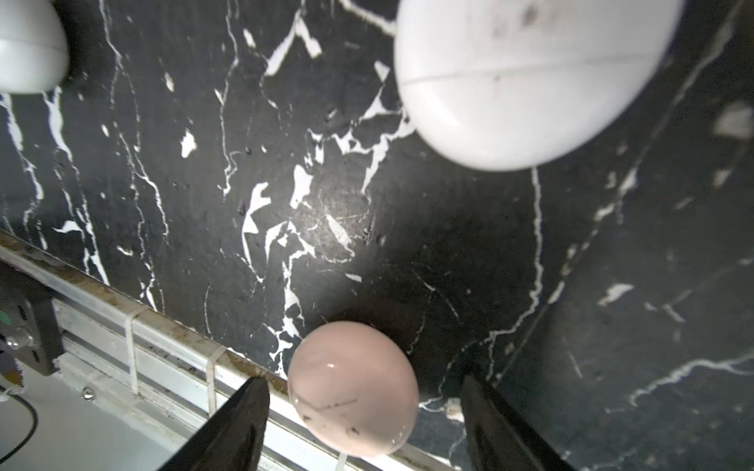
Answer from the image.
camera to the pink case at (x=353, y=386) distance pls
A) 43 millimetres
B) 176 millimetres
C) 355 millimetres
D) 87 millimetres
D)
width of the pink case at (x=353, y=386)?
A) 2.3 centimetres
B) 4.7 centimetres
B)
